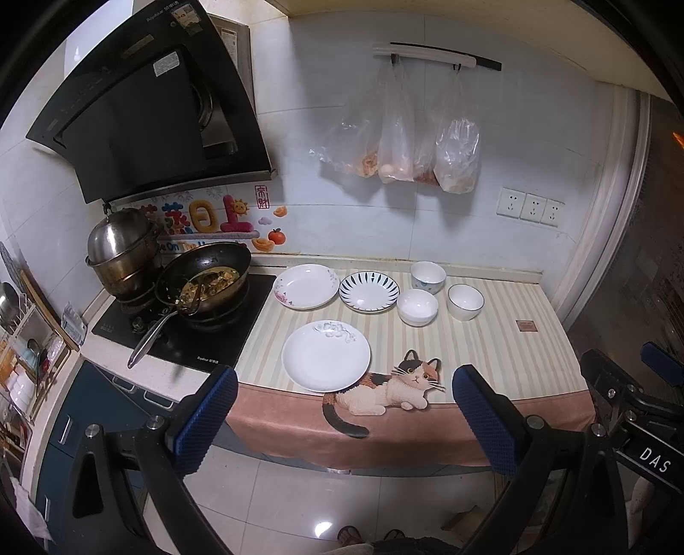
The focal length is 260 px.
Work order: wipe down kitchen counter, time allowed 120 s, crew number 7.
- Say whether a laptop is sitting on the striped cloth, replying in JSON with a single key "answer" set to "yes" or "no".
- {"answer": "no"}
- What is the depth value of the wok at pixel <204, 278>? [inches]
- Approximately 31.1 inches
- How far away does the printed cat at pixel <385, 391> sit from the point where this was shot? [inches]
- Approximately 22.9 inches
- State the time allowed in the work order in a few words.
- 120 s
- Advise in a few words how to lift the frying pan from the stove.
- Grip the handle, keep it level
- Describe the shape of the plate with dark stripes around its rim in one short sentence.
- The plate is round and shallow.
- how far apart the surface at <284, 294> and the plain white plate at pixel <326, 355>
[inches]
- Approximately 11.1 inches
